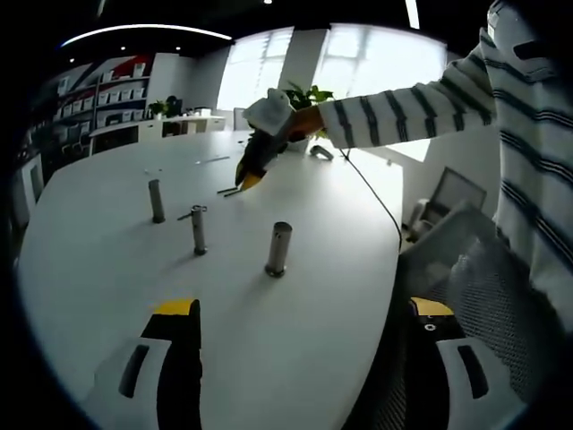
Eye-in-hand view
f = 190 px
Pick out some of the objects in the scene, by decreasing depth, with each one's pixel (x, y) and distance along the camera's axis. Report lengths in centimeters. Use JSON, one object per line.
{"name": "white cabinet", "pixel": [215, 124], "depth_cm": 272.4}
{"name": "green potted plant", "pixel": [159, 107], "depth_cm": 203.1}
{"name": "gray mesh chair", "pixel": [240, 124], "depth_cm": 153.5}
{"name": "gray mesh chair", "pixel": [453, 188], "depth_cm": 110.8}
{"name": "metal pin", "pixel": [317, 150], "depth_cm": 90.5}
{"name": "green potted plant", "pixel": [299, 98], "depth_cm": 80.6}
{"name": "metal cylinder", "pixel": [158, 214], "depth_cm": 23.4}
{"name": "metal cylinder", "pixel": [275, 266], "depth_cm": 21.1}
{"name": "metal cylinder", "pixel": [197, 210], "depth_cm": 18.6}

